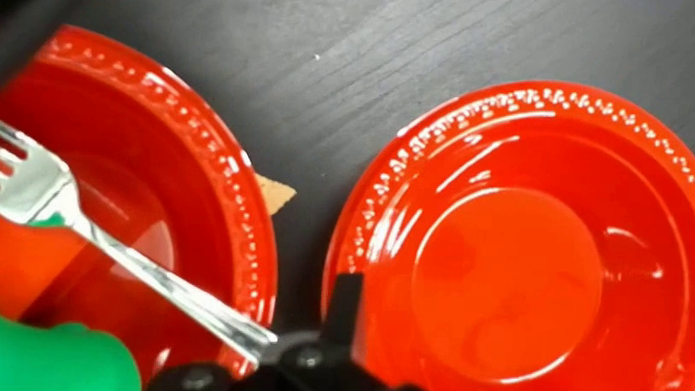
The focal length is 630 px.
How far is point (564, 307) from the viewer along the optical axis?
0.957ft

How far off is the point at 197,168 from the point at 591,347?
0.20 metres

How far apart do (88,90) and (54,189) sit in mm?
36

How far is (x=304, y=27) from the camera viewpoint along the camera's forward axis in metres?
0.28

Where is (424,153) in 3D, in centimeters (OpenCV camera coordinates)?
(2.9, -1.6, 23.0)

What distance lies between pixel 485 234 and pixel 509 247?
0.01 m

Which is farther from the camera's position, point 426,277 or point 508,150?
point 426,277

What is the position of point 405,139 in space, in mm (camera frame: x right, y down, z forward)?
(22, -20, 230)

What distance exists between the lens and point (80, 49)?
0.22 metres

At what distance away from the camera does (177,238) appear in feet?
0.85

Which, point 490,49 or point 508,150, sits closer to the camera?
point 508,150

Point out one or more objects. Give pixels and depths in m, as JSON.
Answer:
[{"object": "green plush toy", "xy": [1, 375], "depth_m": 0.192}, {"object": "fork", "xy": [122, 253], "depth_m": 0.210}]

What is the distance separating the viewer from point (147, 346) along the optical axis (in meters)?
0.26

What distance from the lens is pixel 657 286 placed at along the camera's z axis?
274mm

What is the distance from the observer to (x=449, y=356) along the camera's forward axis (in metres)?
0.29

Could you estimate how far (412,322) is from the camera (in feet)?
0.92

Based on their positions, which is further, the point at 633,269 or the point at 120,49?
the point at 633,269

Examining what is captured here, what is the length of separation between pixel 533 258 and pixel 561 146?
0.06 metres
